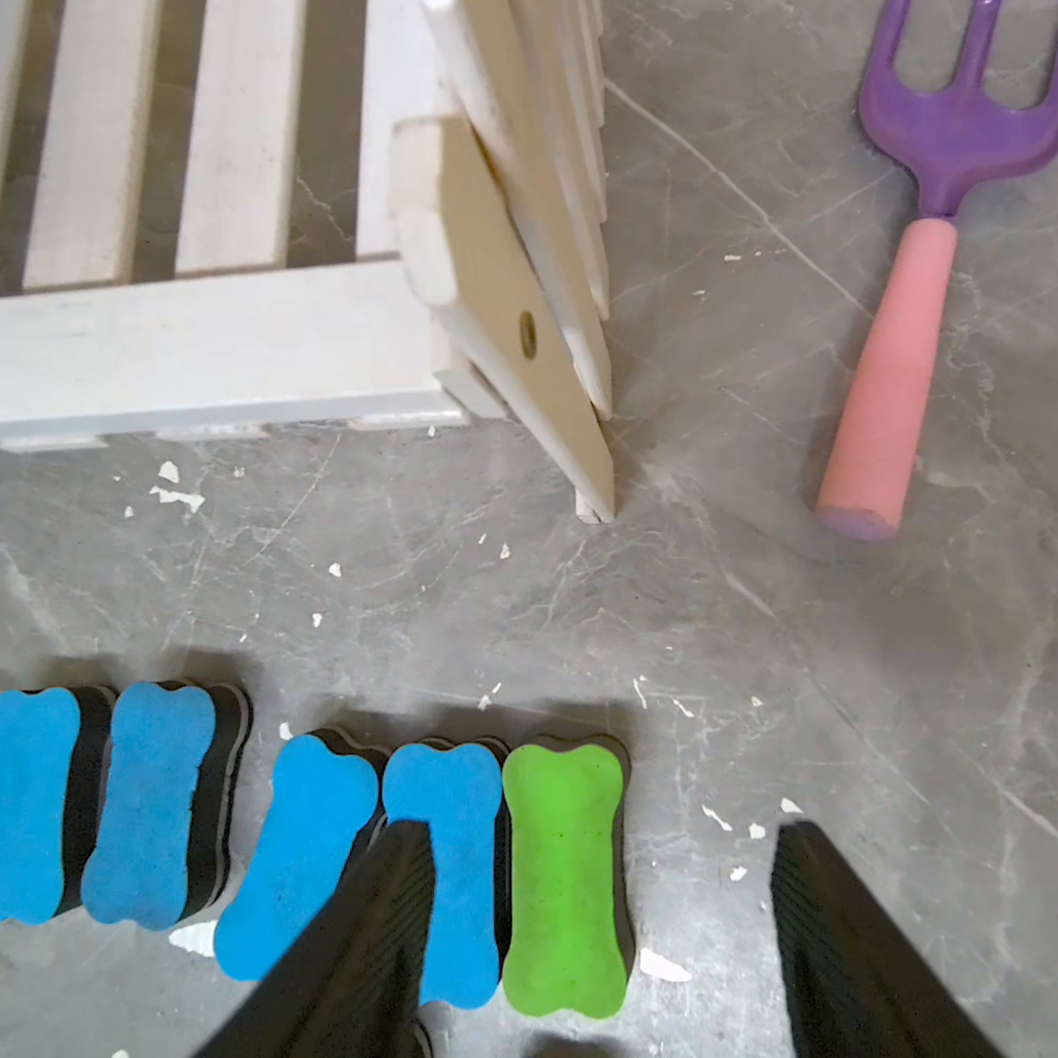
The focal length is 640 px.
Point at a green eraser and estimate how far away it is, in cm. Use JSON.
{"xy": [568, 956], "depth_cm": 18.9}
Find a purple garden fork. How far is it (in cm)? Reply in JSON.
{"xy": [963, 141], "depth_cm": 22.9}
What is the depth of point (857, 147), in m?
0.243
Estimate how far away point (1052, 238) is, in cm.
22.8
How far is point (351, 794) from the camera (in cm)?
20.6
